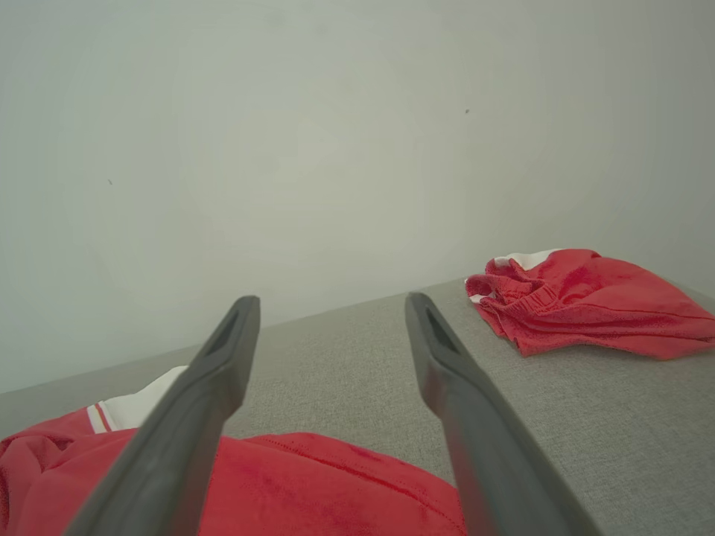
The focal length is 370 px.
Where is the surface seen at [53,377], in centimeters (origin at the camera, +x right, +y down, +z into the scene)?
(-60.6, 21.7, 67.3)

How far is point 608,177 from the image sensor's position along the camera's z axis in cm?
61.4

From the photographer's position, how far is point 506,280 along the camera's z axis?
1.139 ft

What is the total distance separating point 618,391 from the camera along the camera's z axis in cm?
25.3

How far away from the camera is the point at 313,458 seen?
0.752ft

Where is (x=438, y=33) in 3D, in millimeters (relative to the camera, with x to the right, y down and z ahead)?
(116, -339, 548)

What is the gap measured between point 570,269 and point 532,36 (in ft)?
1.28

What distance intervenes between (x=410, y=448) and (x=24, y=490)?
0.25 metres

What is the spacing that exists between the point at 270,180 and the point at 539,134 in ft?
1.42

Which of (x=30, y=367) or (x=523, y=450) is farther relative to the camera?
(x=30, y=367)

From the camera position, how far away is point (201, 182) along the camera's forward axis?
0.59 m

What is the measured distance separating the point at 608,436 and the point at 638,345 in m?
0.09

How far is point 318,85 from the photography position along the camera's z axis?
558 millimetres

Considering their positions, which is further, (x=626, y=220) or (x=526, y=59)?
(x=626, y=220)

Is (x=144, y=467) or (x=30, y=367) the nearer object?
(x=144, y=467)

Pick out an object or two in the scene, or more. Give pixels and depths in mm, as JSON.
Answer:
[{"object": "garment", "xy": [316, 484], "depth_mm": 199}]

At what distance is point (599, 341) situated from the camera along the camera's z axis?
11.11 inches

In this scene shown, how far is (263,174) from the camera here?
0.59 metres
